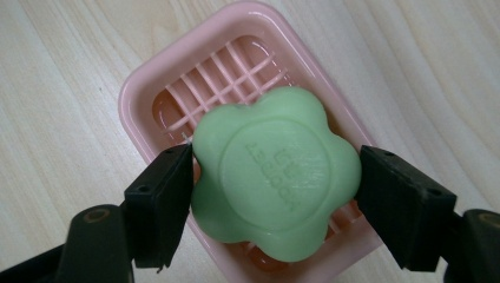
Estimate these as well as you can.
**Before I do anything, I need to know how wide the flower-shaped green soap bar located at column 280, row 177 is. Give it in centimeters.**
About 4.8 cm.

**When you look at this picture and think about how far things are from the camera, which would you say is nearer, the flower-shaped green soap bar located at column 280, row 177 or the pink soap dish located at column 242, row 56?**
The flower-shaped green soap bar.

